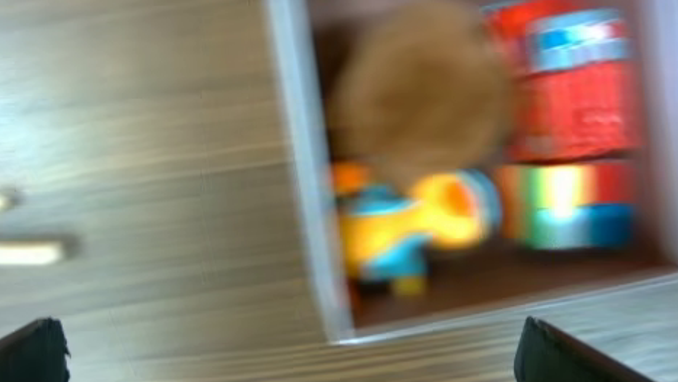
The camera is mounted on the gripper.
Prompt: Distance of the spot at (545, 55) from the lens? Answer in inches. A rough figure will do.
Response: roughly 10 inches

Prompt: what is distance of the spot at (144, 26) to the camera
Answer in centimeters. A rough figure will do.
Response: roughly 28 centimeters

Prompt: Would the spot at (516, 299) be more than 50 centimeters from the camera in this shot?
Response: no

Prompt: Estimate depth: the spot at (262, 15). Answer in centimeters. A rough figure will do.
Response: roughly 29 centimeters

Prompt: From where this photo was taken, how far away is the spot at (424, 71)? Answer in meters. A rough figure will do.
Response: roughly 0.24 meters

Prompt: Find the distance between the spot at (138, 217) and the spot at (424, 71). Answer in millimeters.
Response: roughly 198 millimeters

